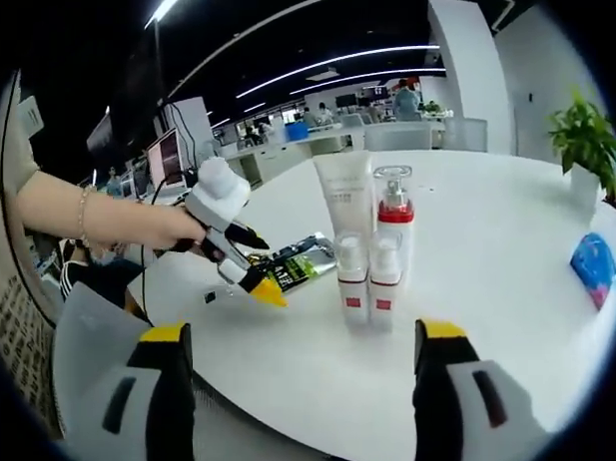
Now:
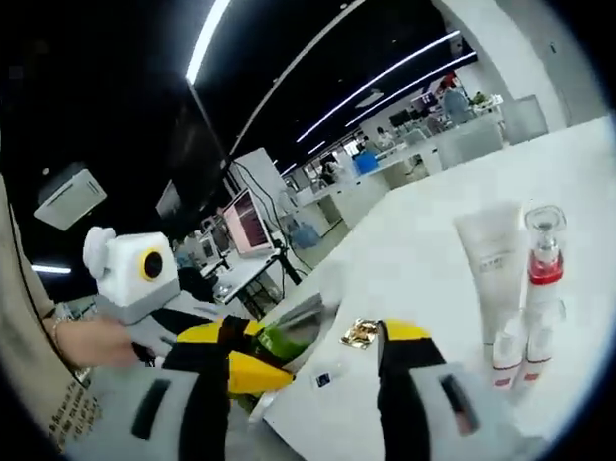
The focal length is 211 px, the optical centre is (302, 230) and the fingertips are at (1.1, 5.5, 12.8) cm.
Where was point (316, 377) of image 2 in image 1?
[204, 295]
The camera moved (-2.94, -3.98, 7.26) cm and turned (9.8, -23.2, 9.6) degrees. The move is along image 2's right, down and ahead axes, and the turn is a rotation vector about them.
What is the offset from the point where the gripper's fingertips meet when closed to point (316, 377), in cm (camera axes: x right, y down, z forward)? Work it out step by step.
Same point in image 1: (204, 295)
Lens distortion: too large to triangulate
Estimated depth: about 28.5 cm
Right of the camera: about 2.4 cm
Down from the camera: about 24.3 cm
From the fingertips = (right, down, depth) - fingertips = (2.4, 24.3, 28.5) - (1.1, 5.5, 12.8) = (1.3, 18.8, 15.7) cm
Would closing now pinch that exact spot? no
